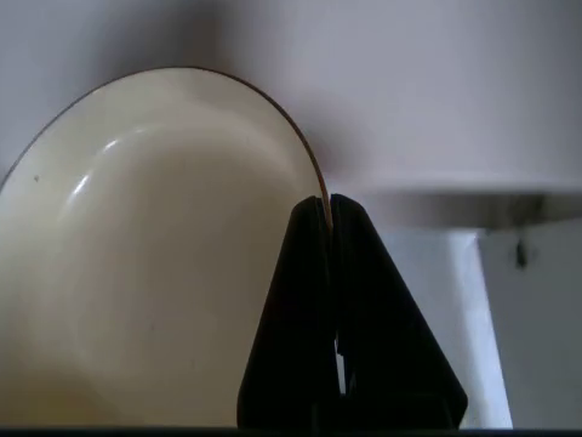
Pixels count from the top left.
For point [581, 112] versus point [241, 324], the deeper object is point [581, 112].
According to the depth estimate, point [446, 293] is 595 mm from the camera.
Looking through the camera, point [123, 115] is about 160 mm away.
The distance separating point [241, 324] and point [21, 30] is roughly 237 mm.
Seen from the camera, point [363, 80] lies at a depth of 226 mm.
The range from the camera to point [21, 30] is 248 mm.
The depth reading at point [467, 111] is 218 mm.
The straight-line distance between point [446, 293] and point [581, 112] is 427 mm.
